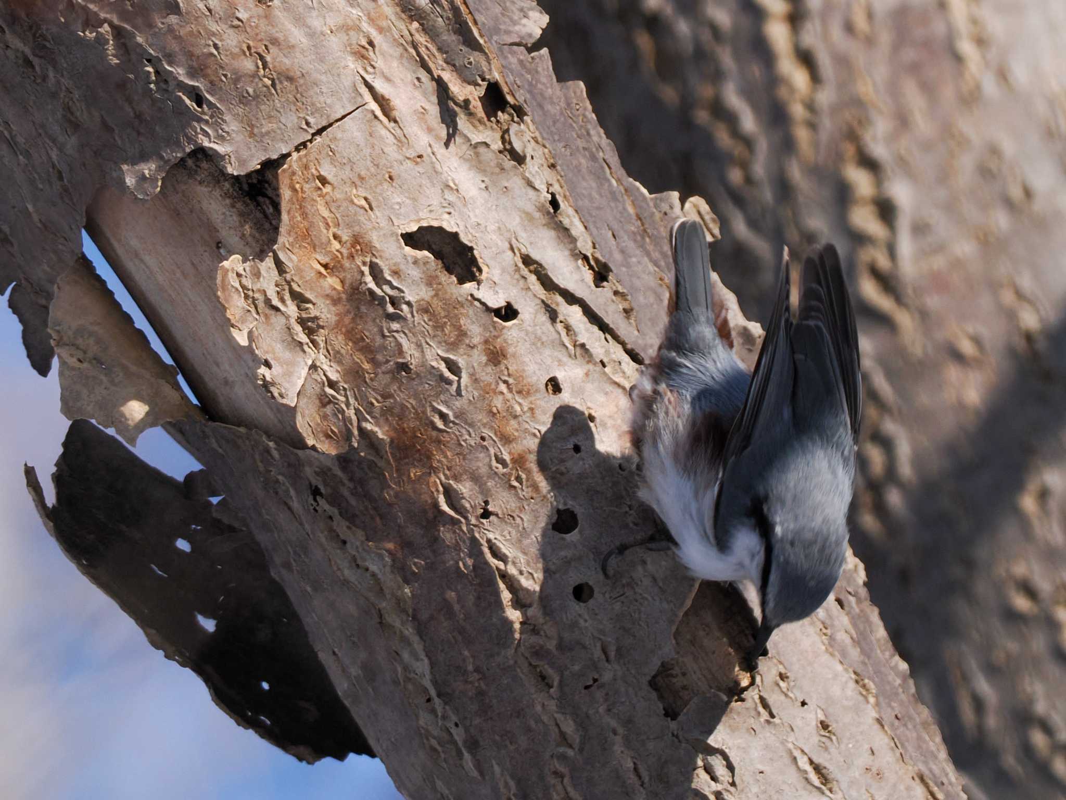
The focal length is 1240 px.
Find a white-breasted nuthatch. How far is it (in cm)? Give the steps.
Location: (756, 437)
Opposite edges: (698, 223), (752, 664)
Size in the image = sqrt((752 - 698)^2 + (664 - 223)^2) = 444 px
Real size ≈ 12.5 cm
Distance from the camera = focal length * real size / size in the image = 1240 * 12.5 / 444 = 34.9 cm
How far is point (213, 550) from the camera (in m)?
0.427
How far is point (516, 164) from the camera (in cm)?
35.6
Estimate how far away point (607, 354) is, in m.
0.361
